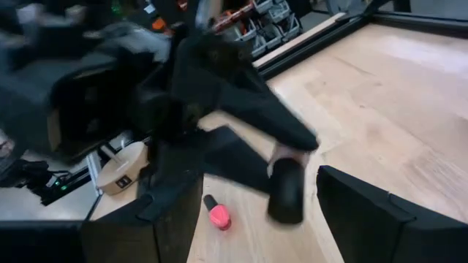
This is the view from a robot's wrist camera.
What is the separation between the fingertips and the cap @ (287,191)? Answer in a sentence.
That's about 1.7 centimetres.

